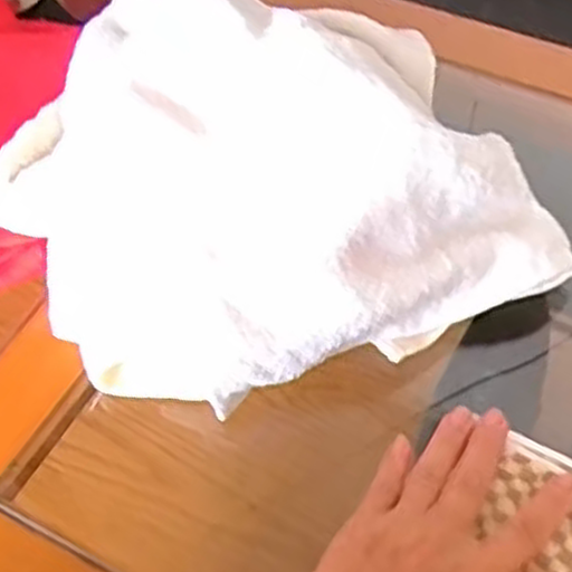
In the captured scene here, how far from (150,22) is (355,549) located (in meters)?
0.334

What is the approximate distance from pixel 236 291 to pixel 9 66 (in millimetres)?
208

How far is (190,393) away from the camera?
19.37 inches

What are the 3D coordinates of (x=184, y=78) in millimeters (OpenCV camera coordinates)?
(-58, -115, 512)

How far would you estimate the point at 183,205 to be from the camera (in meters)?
0.497

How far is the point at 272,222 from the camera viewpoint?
1.569 ft

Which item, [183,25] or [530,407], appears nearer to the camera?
[183,25]

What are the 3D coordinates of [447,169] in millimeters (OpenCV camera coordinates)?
(87, -61, 486)

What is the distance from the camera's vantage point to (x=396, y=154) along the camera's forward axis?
1.560 ft

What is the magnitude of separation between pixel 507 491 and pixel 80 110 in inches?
12.78

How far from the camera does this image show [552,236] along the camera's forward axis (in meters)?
0.533

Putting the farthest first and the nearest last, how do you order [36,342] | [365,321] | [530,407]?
[530,407]
[36,342]
[365,321]

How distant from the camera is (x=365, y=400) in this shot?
33.81 inches

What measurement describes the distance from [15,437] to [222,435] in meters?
0.363

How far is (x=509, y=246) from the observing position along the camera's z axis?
1.680ft

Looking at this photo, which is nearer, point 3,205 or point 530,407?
point 3,205

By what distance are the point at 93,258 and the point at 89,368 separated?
63 mm

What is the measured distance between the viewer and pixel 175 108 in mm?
504

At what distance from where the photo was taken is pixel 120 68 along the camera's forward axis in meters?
0.527

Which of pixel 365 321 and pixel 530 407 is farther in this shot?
pixel 530 407

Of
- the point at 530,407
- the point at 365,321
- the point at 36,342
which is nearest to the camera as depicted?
the point at 365,321

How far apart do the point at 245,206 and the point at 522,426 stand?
46.3 cm

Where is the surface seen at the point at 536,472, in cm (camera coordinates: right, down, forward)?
(13.0, 9.7, 45.1)
